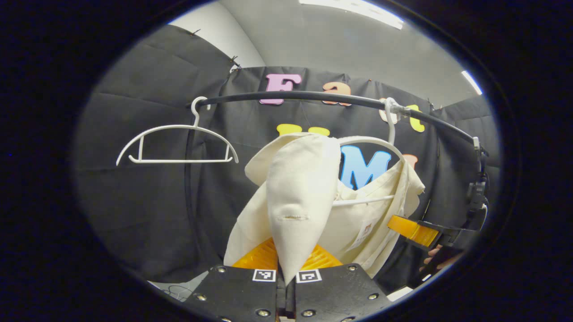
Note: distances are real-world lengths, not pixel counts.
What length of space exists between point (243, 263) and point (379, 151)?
912mm

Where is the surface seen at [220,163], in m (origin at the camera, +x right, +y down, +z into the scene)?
(-0.404, -0.007, 0.816)

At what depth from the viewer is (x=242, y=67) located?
1.096m

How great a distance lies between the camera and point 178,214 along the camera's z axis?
2.150 feet

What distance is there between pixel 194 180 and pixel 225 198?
254 mm

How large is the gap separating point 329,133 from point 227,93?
826 millimetres

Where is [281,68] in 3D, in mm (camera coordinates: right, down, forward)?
(-40, -902, 934)

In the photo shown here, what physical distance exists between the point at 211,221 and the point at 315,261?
96.1cm

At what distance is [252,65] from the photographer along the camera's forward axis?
185.9 centimetres

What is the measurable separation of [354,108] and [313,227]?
0.970 metres

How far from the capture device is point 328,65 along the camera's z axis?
6.412 feet

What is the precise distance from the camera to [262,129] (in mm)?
856

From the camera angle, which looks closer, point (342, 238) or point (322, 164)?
point (322, 164)

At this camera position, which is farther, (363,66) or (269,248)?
(363,66)

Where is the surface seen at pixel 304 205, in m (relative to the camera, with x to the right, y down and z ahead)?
(0.012, 0.031, 0.090)

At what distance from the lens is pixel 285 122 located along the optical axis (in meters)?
0.847

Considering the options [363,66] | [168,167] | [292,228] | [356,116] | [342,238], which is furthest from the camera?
[363,66]

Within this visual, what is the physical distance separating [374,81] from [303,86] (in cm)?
64.5

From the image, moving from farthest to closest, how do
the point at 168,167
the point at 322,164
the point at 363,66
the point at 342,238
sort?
the point at 363,66, the point at 168,167, the point at 342,238, the point at 322,164

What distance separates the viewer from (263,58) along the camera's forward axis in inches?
83.44

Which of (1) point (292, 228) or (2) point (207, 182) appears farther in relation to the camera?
(2) point (207, 182)

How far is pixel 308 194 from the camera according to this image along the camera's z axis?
0.308 ft

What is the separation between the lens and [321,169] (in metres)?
0.104
